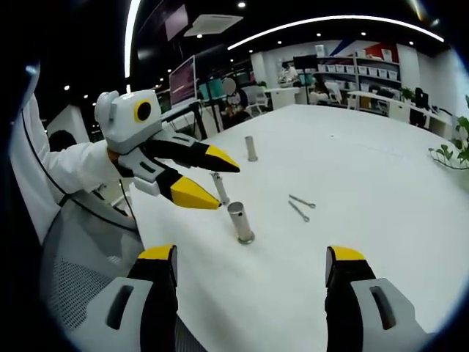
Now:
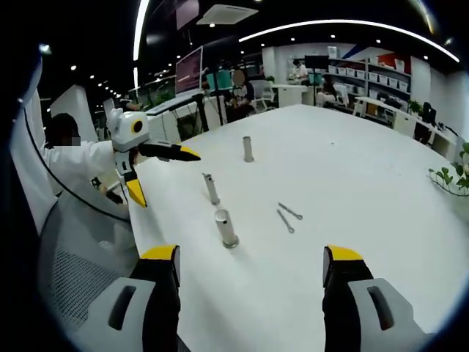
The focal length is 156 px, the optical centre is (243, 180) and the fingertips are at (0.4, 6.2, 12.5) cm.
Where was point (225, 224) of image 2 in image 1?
[240, 216]
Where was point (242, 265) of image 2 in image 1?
[260, 260]
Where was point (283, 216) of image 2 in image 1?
[296, 206]
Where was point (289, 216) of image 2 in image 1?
[301, 206]
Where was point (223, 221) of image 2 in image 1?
[238, 214]
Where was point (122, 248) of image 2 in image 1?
[131, 258]
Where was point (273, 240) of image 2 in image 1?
[289, 230]
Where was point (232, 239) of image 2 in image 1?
[248, 235]
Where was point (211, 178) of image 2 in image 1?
[219, 176]
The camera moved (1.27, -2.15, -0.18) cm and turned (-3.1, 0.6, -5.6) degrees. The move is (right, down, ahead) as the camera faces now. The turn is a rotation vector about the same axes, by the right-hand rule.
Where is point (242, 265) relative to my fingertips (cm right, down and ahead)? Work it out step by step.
In image 1: (260, 260)
Lens distortion: too large to triangulate
Depth by eye: about 18.8 cm
Right of the camera: about -0.1 cm
Down from the camera: about 11.6 cm
From the fingertips = (right, down, depth) - fingertips = (-0.1, 11.6, 18.8) - (0.4, 6.2, 12.5) = (-0.5, 5.4, 6.3) cm
Between the fingers? no
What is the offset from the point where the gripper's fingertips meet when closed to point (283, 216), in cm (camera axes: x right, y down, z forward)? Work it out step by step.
In image 1: (296, 206)
Lens distortion: small
Without the rotation = (296, 206) rotated by (3.1, -0.6, 5.6) degrees = (291, 202)
Parallax in y = 202 - 216 = -14 px
Pixels from centre = 202 - 180 = 22 px
Depth = (focal length * move down - pixels from centre * move ahead) / parallax = (156 * (-2.15) - 22 * (-0.18)) / (-14) = (-335.4 - (-3.96)) / (-14) = -331.44 / (-14) = 23.7 cm
Right of the camera: about 6.3 cm
Down from the camera: about 5.8 cm
From the fingertips = (right, down, depth) - fingertips = (6.3, 5.8, 23.7) - (0.4, 6.2, 12.5) = (5.9, -0.4, 11.2) cm
Between the fingers? no
